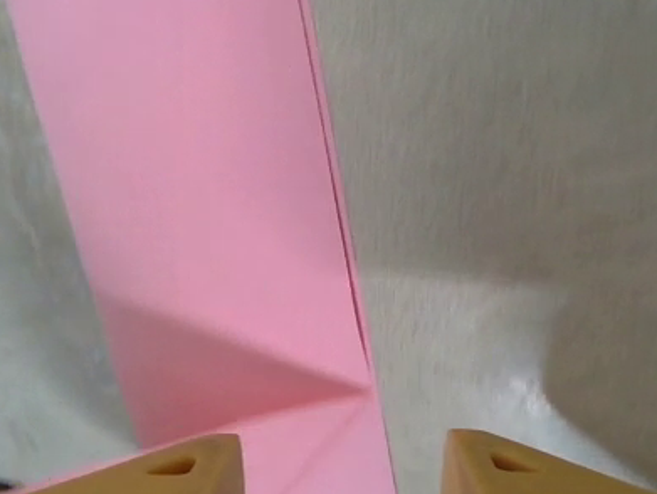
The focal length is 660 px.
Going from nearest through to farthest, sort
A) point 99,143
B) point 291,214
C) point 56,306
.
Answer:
point 291,214 < point 99,143 < point 56,306

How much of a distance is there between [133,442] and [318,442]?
0.322 ft

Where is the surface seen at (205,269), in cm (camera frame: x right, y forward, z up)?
(-2.8, 15.0, -0.5)

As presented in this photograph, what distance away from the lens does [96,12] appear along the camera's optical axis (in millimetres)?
145

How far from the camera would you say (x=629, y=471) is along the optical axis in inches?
3.63

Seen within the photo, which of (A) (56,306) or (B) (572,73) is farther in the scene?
(A) (56,306)

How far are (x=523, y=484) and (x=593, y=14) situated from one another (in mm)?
54

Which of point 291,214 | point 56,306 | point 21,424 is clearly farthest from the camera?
point 21,424

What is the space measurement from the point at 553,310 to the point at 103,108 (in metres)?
0.115

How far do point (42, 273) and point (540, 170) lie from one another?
0.184 meters

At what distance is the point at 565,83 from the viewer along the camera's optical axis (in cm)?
7.9

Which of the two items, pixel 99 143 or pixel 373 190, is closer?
pixel 373 190

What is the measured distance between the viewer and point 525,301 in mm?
94

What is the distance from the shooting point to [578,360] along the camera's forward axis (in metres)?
0.092

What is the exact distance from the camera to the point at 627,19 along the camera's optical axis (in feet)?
0.235

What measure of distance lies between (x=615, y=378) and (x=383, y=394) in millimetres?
45

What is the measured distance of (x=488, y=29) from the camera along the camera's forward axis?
3.29 inches

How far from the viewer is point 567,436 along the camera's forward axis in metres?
0.097

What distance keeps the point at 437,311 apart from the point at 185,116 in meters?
0.066

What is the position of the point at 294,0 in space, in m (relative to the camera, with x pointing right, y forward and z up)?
(-0.005, 0.104, 0.039)

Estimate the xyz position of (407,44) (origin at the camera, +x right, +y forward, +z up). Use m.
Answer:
(0.011, 0.093, 0.029)

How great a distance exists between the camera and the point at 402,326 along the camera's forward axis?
11.3 centimetres

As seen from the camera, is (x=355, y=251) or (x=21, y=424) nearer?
(x=355, y=251)
